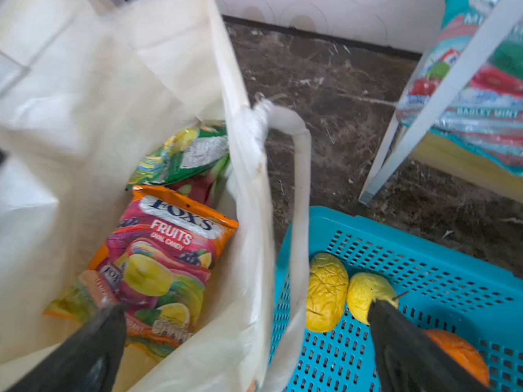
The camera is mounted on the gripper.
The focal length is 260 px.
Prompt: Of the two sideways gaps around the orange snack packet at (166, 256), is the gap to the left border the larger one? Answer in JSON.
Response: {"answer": "no"}

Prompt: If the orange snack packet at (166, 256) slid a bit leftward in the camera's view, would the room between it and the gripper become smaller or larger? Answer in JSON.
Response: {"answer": "larger"}

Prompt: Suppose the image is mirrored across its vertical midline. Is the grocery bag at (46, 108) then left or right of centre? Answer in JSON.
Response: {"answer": "right"}

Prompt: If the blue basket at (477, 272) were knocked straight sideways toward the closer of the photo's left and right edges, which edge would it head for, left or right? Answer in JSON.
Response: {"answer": "right"}

